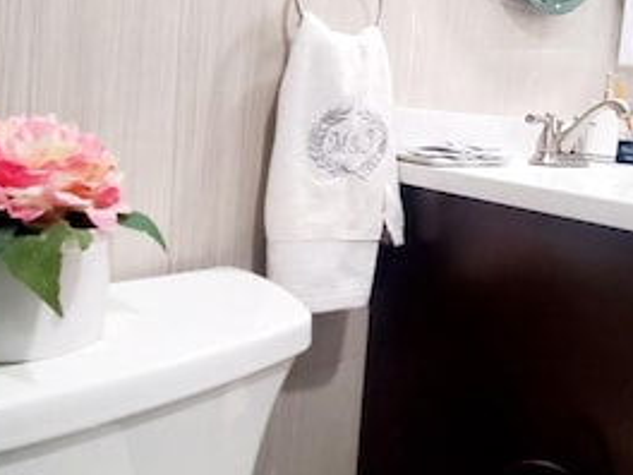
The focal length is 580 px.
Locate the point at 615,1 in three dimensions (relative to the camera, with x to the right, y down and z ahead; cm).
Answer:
(70, -55, 122)

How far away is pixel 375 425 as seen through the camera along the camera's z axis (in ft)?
3.06

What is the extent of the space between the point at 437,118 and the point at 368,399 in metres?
0.46

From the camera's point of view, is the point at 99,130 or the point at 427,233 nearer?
the point at 99,130

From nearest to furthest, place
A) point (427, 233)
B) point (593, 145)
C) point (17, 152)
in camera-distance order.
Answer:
point (17, 152) < point (427, 233) < point (593, 145)

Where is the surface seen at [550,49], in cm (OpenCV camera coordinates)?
(49, -39, 111)

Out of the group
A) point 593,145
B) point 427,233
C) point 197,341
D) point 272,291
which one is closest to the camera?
point 197,341

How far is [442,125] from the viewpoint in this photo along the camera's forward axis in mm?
933

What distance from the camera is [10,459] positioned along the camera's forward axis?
466 millimetres

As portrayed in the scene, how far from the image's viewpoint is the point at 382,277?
895mm

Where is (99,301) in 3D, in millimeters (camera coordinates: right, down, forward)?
(-175, 47, 528)

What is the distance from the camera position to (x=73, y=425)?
18.5 inches

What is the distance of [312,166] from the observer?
0.72 metres

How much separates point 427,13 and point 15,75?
0.59m

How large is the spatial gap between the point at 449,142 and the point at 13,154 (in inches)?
26.4

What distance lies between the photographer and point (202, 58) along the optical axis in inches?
27.2

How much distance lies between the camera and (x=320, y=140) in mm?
722

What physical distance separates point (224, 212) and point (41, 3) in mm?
302

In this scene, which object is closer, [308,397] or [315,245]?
[315,245]

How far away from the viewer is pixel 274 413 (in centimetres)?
84

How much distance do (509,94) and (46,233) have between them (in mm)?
865

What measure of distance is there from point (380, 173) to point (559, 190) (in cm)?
22

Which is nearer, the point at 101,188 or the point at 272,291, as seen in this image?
the point at 101,188
